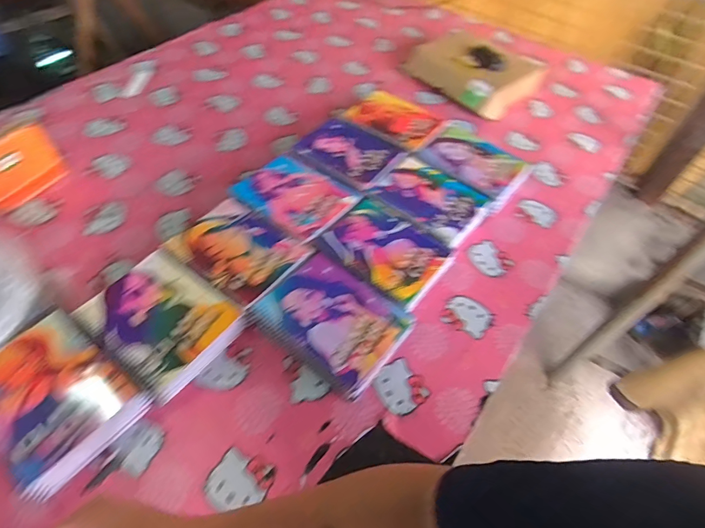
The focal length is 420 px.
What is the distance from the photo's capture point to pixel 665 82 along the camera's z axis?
1359 millimetres

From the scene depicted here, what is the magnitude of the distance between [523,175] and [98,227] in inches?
34.68

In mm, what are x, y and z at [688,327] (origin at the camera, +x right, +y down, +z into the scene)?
(1417, 268, 1775)

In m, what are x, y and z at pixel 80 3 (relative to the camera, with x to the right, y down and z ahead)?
(-1.264, -1.213, 1.958)

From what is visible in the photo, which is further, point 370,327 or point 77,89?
point 77,89

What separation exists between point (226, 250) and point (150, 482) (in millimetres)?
353

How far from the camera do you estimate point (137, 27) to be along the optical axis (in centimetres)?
224.6

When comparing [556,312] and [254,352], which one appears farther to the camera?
[556,312]

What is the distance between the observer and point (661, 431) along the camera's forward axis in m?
1.468

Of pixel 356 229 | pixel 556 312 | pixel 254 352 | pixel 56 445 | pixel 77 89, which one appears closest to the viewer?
pixel 56 445

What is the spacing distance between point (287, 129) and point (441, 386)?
2.372 feet

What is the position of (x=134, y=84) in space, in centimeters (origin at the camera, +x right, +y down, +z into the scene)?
(-57.1, -47.2, 110.5)

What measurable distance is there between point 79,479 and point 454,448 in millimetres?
491

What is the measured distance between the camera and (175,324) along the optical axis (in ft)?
2.044

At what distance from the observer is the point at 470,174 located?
88.6 centimetres

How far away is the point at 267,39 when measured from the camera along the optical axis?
4.434 ft

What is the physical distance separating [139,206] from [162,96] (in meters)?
0.411

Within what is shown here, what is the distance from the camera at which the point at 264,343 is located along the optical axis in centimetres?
66.8

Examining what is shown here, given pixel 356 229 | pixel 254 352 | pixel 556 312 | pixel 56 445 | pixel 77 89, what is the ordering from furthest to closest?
pixel 556 312, pixel 77 89, pixel 356 229, pixel 254 352, pixel 56 445

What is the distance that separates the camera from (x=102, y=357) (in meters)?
0.585

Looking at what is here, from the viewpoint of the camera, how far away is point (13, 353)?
0.580 metres

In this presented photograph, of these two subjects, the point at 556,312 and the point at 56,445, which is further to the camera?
the point at 556,312

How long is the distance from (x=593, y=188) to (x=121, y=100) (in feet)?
3.873
